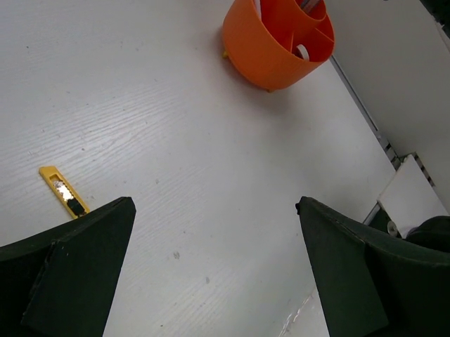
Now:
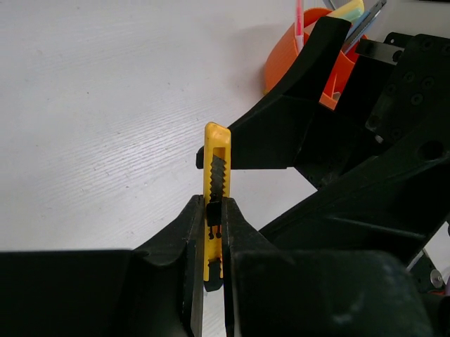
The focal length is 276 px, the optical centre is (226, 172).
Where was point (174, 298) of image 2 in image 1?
on the gripper
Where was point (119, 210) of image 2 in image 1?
[76, 174]
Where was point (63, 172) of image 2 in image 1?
[4, 133]
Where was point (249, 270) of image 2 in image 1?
on the gripper
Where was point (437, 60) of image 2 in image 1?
moved
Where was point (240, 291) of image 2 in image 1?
on the gripper
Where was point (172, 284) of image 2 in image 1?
on the gripper
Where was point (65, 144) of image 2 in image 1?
[3, 103]
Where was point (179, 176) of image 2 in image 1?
[140, 138]
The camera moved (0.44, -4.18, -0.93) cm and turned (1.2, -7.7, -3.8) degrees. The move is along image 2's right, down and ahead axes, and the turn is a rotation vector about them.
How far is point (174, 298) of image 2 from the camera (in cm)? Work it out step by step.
Same point in image 1: it moves with the camera, so can't triangulate
Depth by eye ≈ 5.5 cm
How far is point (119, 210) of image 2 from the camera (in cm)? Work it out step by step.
Same point in image 1: (76, 174)
Lens distortion: small
Without the rotation = (76, 174) rotated by (-1.2, 7.7, 3.8) degrees = (121, 171)
Shift in y = 171 - 210 = -39 px
Pixels from centre = 171 - 172 = -1 px
Depth = (focal length · move down - pixels from centre · move ahead) / shift = (276 · (-4.18) - (-1) · (-0.93)) / (-39) = (-1153.68 - 0.93) / (-39) = -1154.61 / (-39) = 29.6 cm
